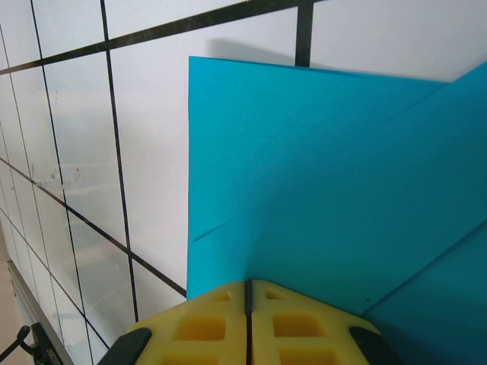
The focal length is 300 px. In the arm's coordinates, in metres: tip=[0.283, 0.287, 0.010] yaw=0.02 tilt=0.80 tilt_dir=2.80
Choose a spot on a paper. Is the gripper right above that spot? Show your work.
Paper: at (319, 167)
Spot straight below the gripper: (254, 293)
Offset right in the picture ≈ 0.023 m
Offset up in the picture ≈ 0.043 m
Picture right, in the arm's axes = (cos(yaw), sin(yaw)) = (cos(0.02), sin(0.02)) = (1.000, 0.020)
Picture up, in the arm's axes = (-sin(yaw), cos(yaw)) = (-0.020, 1.000)
Move = offset right × picture right + offset up × picture up = 0.023 × (1.000, 0.020) + 0.043 × (-0.020, 1.000) = (0.022, 0.043) m
Goal = tip + move = (0.283, 0.287) + (0.022, 0.043) = (0.305, 0.330) m
Length of the move = √(0.022² + 0.043²) = 0.048 m
Lined up (within 0.02 m)? 0.048 ≥ 0.02, so no
